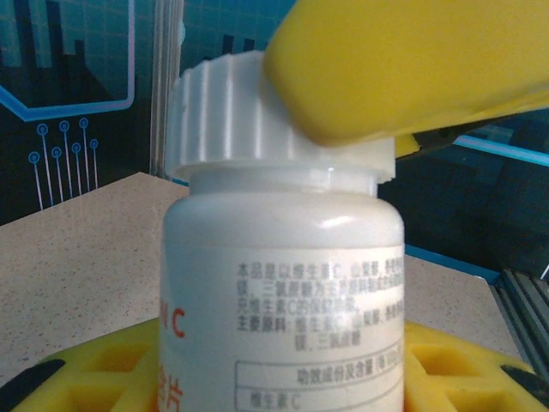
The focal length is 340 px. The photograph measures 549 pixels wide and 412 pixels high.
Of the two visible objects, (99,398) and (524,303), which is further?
(524,303)

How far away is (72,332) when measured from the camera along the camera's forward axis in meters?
0.329

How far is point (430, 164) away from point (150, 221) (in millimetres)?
491

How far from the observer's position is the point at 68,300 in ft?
1.196

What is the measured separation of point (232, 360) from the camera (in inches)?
1.95

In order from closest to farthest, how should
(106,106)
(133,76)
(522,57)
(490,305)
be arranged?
(522,57), (490,305), (106,106), (133,76)

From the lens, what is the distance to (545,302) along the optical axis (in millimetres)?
533

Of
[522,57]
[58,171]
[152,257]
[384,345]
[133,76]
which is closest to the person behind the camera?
[522,57]

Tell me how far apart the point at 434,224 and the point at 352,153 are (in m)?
0.635

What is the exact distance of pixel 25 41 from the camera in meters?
0.429

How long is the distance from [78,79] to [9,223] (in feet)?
0.783

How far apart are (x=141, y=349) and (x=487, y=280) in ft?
2.269

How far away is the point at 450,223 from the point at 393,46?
652 mm

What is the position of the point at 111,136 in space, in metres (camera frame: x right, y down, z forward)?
(-0.304, -0.127, 0.617)

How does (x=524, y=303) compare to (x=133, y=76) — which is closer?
(x=524, y=303)

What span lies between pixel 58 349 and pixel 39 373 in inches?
12.15

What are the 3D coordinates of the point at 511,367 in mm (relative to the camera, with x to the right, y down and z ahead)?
(47, 32, 66)

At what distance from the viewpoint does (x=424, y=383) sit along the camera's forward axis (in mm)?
62

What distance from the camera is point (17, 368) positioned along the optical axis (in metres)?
0.287

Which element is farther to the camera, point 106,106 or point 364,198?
point 106,106

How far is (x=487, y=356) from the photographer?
69mm

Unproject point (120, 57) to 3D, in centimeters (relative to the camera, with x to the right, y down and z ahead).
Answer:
(-27.0, -26.1, 58.1)

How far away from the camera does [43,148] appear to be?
49.6cm
